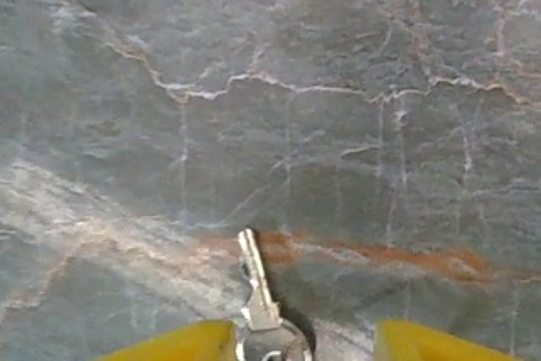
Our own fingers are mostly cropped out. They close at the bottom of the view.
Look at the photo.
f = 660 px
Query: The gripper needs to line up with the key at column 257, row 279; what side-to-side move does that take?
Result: left by 0.9 centimetres
